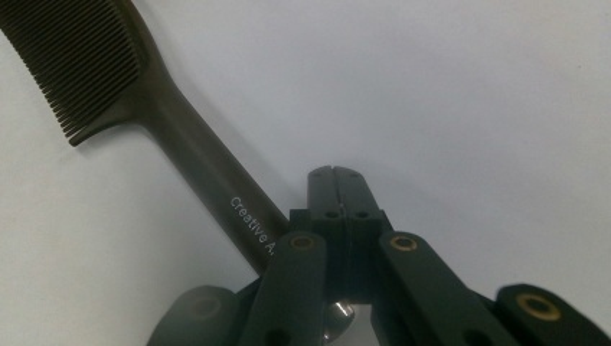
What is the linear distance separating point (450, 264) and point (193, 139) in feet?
0.345

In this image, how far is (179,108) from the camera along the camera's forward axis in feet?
0.396

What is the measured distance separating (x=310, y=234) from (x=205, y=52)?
10.4 cm

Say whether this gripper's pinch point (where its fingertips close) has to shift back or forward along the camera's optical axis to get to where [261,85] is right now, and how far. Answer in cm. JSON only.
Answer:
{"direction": "forward", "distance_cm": 2.1}

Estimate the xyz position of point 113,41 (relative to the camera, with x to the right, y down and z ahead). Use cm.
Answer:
(-7.8, -5.4, 12.7)

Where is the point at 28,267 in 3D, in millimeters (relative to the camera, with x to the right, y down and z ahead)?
(-99, 34, 111)

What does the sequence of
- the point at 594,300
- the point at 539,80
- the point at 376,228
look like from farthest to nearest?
the point at 539,80
the point at 594,300
the point at 376,228

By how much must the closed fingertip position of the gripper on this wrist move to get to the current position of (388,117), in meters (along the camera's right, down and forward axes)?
(0.026, -0.029, 0.018)

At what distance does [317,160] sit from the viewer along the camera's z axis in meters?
0.125

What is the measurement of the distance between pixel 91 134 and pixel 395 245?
12.1 cm

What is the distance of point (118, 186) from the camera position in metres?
0.120

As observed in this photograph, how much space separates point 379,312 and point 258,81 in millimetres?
101

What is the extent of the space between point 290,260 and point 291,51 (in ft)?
0.341

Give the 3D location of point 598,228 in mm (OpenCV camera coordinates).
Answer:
(112, 21, 119)

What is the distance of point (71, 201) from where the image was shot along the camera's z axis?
118 mm

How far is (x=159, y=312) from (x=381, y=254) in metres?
0.084

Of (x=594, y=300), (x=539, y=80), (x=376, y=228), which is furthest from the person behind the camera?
(x=539, y=80)

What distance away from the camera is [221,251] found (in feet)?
0.373

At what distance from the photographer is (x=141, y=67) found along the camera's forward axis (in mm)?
123

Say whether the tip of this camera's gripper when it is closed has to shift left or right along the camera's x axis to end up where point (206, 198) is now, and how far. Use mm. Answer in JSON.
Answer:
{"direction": "left", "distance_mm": 45}

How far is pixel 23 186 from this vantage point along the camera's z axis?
119 mm

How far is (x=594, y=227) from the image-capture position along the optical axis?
11.9cm

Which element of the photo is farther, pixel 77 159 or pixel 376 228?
pixel 77 159

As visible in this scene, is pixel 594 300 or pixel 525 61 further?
pixel 525 61

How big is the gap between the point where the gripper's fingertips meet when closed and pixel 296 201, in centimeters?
1.5

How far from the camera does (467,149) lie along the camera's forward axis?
12.7cm
